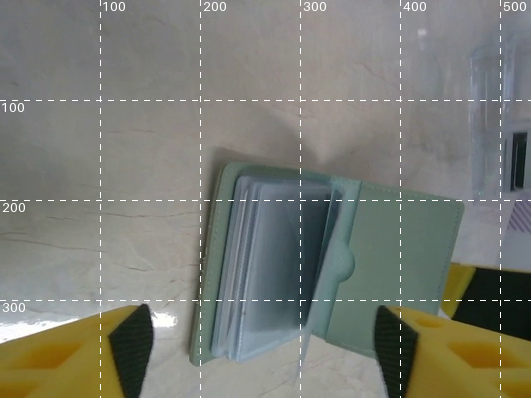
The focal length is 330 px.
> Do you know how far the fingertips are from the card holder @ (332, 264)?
0.105 meters.
